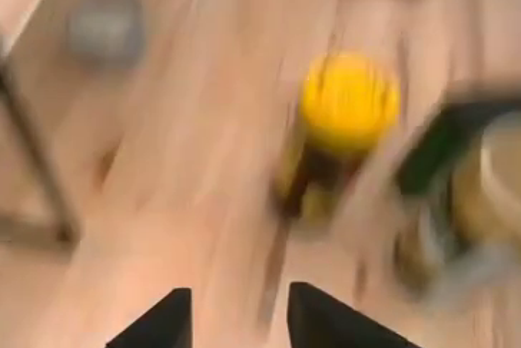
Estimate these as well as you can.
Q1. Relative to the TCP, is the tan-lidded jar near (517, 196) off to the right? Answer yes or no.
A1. Yes.

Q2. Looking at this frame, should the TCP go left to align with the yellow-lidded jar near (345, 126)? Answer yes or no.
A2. No.

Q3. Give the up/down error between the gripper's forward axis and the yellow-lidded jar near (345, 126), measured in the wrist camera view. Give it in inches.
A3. Up: 1.0 in.

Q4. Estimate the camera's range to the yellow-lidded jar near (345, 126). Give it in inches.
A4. Approximately 8.6 in.

